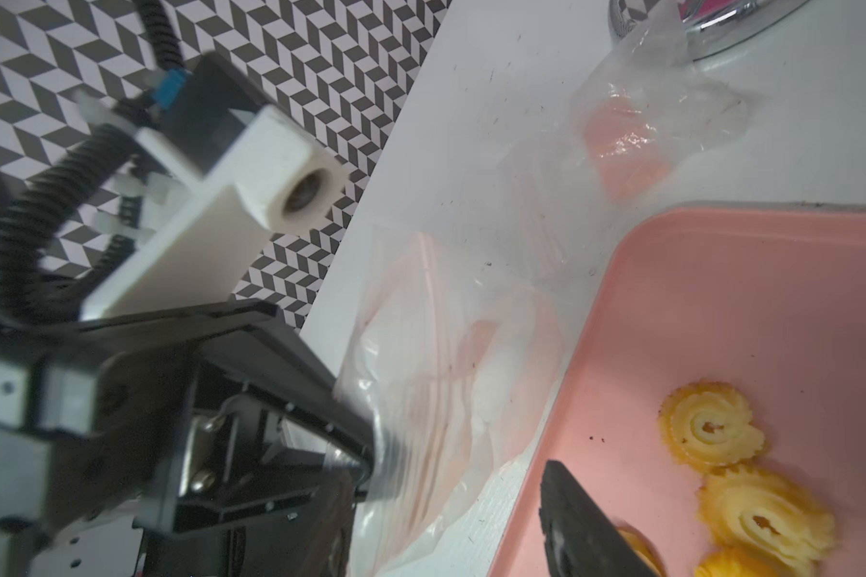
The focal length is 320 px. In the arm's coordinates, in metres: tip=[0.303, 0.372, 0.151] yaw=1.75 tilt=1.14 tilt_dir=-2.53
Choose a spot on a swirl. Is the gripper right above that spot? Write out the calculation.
Swirl: pixel (712, 429)
Where the gripper would land: (589, 488)
Offset right in the picture ≈ 0.062 m
Offset up in the picture ≈ 0.023 m
Picture right, in the arm's axes = (cos(yaw), sin(yaw)) = (cos(1.75), sin(1.75)) = (-0.178, 0.984)
Picture up, in the arm's axes = (-sin(yaw), cos(yaw)) = (-0.984, -0.178)
Move = offset right × picture right + offset up × picture up = 0.062 × (-0.178, 0.984) + 0.023 × (-0.984, -0.178) = (-0.034, 0.057) m
Target = tip + move = (0.303, 0.372) + (-0.034, 0.057) = (0.269, 0.429) m
Distance to move = √((-0.034)² + 0.057²) = 0.066 m
Lined up (within 0.02 m)? 0.066 ≥ 0.02, so no
